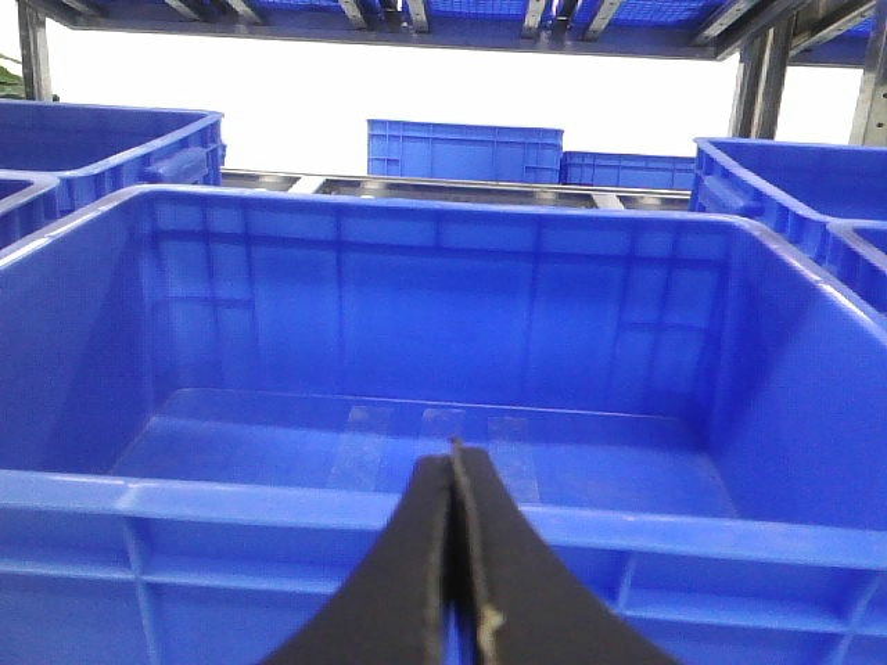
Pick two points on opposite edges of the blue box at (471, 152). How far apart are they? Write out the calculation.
Actual span ≈ 41.5 cm
Edge pixels: (369, 147), (560, 157)
Apparent span = sqrt((560 - 369)^2 + (157 - 147)^2) = 191 px
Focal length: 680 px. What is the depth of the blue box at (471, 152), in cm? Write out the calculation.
Depth = focal length * actual span / apparent span = 680 * 41.5 / 191 = 147.7 cm
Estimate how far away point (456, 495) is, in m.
0.097
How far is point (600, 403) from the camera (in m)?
0.520
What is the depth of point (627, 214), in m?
0.464
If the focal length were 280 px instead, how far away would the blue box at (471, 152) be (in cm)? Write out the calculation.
Depth = focal length * actual span / apparent span = 280 * 41.5 / 191 = 60.8 cm
